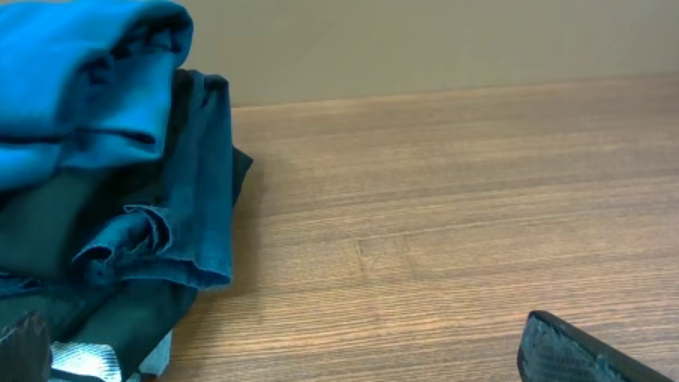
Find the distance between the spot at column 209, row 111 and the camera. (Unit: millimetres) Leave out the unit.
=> 389
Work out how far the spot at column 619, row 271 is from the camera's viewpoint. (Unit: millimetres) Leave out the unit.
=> 364
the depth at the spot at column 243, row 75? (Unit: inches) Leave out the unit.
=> 23.2
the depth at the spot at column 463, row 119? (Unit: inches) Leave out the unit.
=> 22.4
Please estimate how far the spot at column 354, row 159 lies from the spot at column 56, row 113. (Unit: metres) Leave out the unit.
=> 0.295
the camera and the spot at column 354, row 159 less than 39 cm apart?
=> No.
